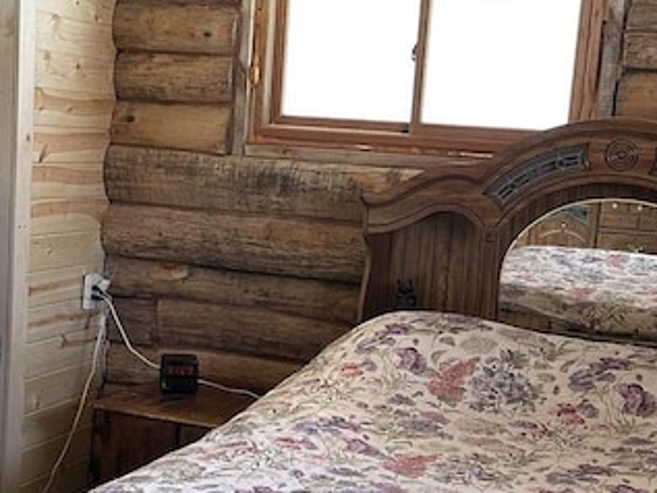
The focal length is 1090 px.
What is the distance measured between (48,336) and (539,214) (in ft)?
5.41

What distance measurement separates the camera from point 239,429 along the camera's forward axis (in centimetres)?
233

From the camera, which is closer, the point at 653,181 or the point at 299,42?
the point at 653,181

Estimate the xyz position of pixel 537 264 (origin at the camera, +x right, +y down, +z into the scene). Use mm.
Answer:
(605, 52, 3176)

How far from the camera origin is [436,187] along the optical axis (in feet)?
10.6

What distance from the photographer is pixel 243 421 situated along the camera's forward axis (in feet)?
7.95

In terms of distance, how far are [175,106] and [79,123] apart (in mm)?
332

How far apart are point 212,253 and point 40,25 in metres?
0.93

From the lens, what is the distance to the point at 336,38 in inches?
144

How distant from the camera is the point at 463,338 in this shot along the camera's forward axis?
2.88 m

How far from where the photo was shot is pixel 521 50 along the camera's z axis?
344cm

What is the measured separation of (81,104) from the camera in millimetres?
3648

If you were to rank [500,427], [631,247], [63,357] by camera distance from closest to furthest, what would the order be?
[500,427] → [631,247] → [63,357]

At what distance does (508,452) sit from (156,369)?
175 centimetres

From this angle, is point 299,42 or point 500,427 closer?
point 500,427

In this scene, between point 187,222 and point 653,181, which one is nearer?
point 653,181

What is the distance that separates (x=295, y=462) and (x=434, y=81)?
1.75 meters

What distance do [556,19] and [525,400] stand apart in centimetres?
129

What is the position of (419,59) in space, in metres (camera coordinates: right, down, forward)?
(0.29, -0.60, 3.54)

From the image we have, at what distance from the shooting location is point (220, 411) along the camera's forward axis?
11.0ft

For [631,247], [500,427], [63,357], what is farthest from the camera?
[63,357]

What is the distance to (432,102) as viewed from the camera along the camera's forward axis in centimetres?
354

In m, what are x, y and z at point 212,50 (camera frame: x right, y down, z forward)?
(-0.39, -0.66, 3.68)
